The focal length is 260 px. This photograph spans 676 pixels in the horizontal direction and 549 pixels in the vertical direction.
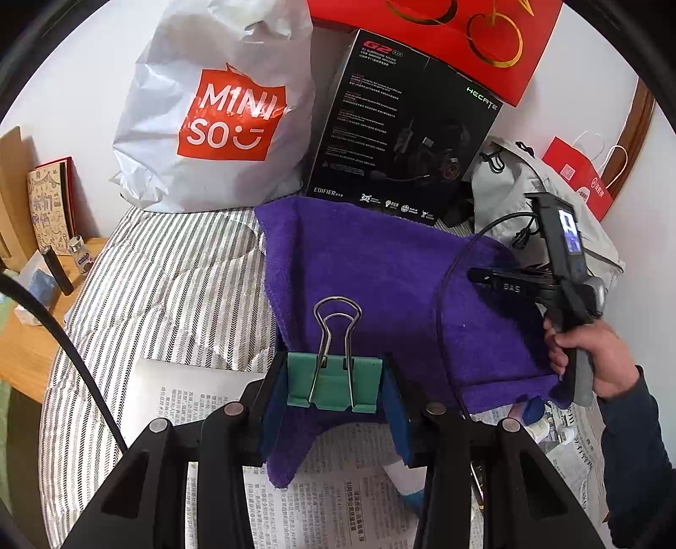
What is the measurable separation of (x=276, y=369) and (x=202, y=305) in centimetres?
12.7

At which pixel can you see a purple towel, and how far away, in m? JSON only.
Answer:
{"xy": [380, 270], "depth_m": 0.269}

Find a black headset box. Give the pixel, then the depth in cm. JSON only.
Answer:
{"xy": [402, 126], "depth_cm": 25.6}

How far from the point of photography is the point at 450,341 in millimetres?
234

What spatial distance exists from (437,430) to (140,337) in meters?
0.20

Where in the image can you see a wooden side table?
[28,350]

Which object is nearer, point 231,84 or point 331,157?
point 231,84

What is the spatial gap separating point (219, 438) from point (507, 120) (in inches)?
22.03

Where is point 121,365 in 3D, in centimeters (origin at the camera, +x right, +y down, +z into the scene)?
(-15.5, 5.3, 13.8)

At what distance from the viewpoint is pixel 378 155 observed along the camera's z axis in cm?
28.7

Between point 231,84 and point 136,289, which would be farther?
point 136,289

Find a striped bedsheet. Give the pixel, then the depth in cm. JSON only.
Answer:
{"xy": [168, 287], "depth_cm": 19.2}

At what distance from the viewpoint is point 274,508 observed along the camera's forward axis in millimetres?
114

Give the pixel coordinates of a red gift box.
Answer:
(464, 33)

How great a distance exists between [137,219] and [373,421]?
1.033 ft

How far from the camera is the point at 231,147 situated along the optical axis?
0.19 meters

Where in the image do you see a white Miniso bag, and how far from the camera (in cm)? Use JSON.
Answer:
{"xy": [220, 118], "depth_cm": 16.7}

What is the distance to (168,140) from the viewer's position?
173 millimetres

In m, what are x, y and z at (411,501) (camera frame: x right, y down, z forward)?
(0.049, 0.132, 0.119)

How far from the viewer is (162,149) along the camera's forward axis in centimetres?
17.9

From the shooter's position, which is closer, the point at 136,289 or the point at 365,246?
the point at 136,289

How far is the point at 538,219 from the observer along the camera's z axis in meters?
0.18

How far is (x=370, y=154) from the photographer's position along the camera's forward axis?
28.6cm
